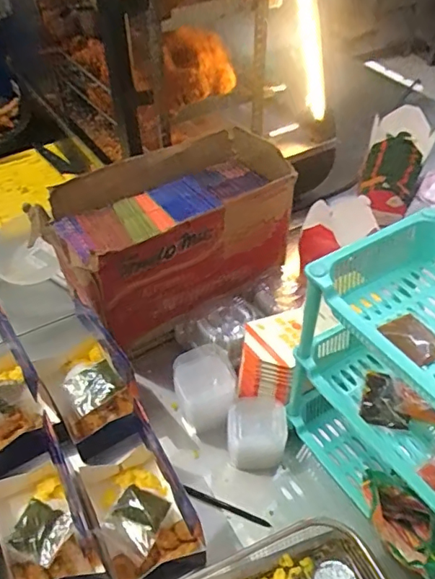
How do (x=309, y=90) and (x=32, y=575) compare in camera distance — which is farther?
(x=309, y=90)

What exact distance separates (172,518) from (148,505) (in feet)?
0.134

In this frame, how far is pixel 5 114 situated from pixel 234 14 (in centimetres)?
76.6

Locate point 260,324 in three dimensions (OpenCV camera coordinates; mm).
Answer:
(63, 54, 751)

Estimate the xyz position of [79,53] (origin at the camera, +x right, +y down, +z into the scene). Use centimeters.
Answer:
(-30.7, -51.8, 119.5)

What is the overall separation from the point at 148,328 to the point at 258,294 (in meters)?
0.205

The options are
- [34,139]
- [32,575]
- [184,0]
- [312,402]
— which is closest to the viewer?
[32,575]

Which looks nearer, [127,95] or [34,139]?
[127,95]

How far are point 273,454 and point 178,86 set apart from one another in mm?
669

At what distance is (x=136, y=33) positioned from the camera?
87.1cm

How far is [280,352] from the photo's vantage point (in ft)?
2.486

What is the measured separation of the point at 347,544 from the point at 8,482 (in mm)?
452

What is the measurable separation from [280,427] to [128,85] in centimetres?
66.8

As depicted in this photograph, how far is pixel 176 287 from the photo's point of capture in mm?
833

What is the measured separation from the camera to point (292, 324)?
783 millimetres

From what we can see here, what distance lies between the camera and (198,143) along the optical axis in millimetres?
951

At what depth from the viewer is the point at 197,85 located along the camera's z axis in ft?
3.229

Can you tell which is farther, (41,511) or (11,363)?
(11,363)

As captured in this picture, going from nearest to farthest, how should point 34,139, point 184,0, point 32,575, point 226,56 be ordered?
point 32,575 → point 184,0 → point 226,56 → point 34,139

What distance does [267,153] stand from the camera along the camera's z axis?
100.4 cm

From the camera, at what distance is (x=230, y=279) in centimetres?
88.3

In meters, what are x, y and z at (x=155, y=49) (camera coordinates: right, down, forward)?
(-0.106, -0.403, 0.917)

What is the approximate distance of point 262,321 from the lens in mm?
764
